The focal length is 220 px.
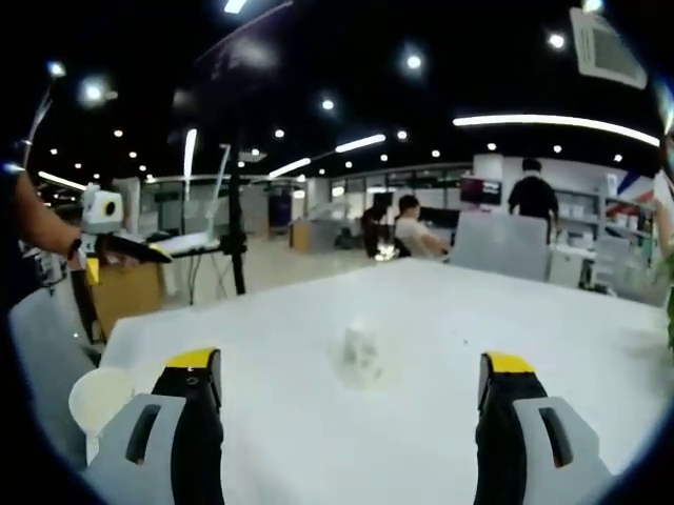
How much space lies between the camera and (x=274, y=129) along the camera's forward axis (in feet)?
12.68

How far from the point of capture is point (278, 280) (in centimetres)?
330.9

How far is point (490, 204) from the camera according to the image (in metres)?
2.42

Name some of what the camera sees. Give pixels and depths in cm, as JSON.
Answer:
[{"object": "small cup", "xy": [360, 349], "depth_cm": 24.2}]

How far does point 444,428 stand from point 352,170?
5.91m

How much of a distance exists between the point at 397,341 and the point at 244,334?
277 mm

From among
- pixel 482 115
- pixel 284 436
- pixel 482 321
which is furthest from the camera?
pixel 482 115

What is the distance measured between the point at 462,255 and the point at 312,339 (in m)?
0.82

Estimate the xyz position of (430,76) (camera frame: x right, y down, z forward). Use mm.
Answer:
(1076, -2328, 2037)

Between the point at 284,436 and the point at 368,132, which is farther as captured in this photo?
the point at 368,132

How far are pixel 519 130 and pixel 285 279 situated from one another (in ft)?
17.51

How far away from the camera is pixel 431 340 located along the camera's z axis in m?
0.36

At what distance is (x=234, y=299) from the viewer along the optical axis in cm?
52.3

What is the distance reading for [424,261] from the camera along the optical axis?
1024 millimetres

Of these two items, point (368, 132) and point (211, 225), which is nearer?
point (211, 225)

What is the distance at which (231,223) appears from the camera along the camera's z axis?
0.64 meters

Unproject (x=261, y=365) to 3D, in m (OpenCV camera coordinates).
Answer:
(-0.125, 0.161, 0.282)

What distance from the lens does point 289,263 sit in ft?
14.22
